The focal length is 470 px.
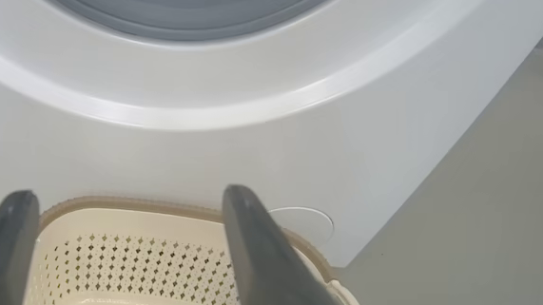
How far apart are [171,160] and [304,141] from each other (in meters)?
0.12

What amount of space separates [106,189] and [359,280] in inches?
13.25

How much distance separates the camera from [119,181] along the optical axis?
1.410ft

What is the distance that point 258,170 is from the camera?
457 millimetres

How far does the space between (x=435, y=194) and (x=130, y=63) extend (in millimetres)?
567

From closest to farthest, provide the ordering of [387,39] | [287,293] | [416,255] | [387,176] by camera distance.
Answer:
1. [287,293]
2. [387,39]
3. [387,176]
4. [416,255]

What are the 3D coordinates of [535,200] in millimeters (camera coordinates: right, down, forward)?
(399, 71, 858)

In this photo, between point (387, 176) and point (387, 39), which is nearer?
point (387, 39)

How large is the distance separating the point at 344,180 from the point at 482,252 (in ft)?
1.10

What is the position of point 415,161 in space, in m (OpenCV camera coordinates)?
(0.130, 0.007, 0.493)

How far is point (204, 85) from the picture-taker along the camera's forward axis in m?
0.39

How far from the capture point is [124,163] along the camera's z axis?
0.41 meters

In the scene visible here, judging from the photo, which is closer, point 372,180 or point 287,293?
point 287,293

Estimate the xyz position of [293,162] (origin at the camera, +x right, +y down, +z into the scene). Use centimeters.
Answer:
(1.9, 1.0, 45.8)

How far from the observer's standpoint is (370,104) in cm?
42.1

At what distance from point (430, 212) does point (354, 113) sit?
0.38m

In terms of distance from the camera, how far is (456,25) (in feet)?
1.24

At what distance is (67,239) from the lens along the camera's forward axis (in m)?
0.42

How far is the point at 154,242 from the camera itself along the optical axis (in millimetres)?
464

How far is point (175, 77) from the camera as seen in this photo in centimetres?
37.4

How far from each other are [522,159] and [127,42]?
2.598ft

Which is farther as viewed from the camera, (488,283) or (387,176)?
(488,283)

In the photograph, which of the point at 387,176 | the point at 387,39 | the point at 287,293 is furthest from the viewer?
the point at 387,176
